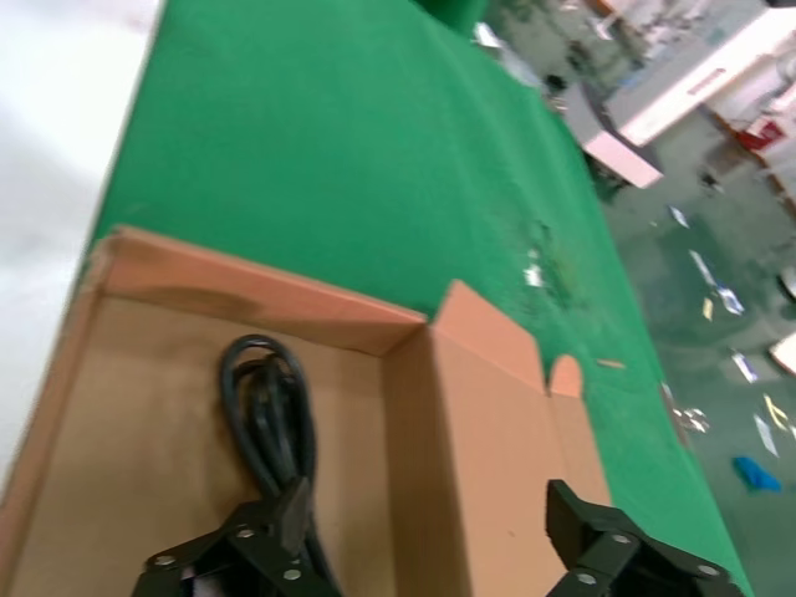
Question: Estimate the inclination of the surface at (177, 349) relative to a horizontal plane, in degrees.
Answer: About 2 degrees

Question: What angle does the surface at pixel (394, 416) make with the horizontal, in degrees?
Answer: About 84 degrees

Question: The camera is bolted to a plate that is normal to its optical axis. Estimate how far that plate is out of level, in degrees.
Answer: About 48 degrees

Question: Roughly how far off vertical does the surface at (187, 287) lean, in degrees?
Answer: About 2 degrees

